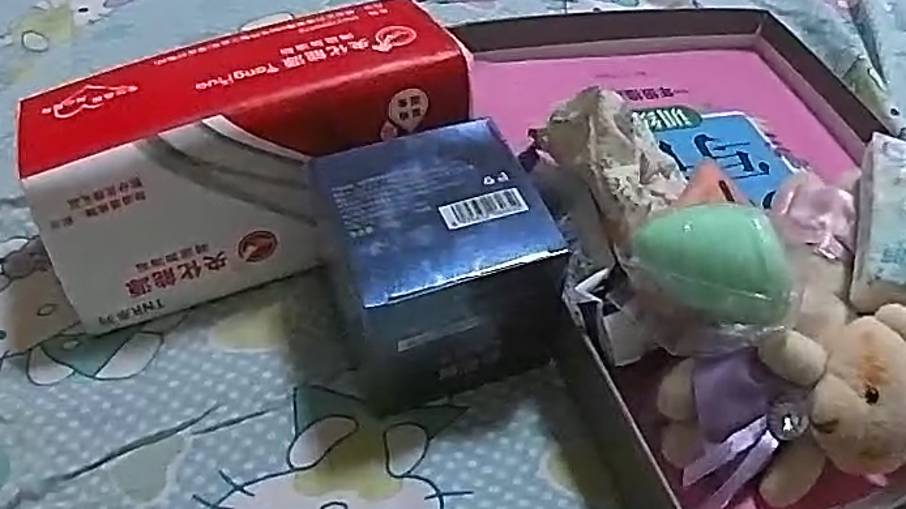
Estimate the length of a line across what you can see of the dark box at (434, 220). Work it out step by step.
Real size ≈ 9.6 cm
Endpoints: (409, 134), (482, 381)
Size in the image = √((482 − 409)² + (381 − 134)²) = 258 px
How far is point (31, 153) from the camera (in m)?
0.260
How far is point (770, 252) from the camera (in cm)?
25.0
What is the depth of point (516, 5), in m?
0.491
